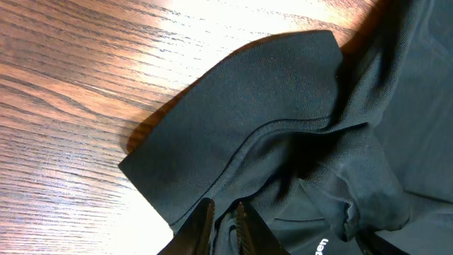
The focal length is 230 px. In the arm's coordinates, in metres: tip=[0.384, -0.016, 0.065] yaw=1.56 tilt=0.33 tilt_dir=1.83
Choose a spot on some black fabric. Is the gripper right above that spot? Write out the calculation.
Black fabric: at (265, 140)
Spot straight below the gripper: (195, 145)
Gap right in the picture ≈ 0.050 m
Gap up in the picture ≈ -0.001 m
Picture right, in the arm's axes = (cos(yaw), sin(yaw)) = (cos(1.56), sin(1.56)) = (0.011, 1.000)
Picture up, in the arm's axes = (-sin(yaw), cos(yaw)) = (-1.000, 0.011)
Move = gap right · picture right + gap up · picture up = 0.050 · (0.011, 1.000) + (-0.001) · (-1.000, 0.011) = (0.002, 0.050) m
Goal = tip + move = (0.384, -0.016) + (0.002, 0.050) = (0.386, 0.034) m
Distance to move = √(0.002² + 0.050²) = 0.050 m
Lined up (within 0.02 m)? 0.050 ≥ 0.02, so no
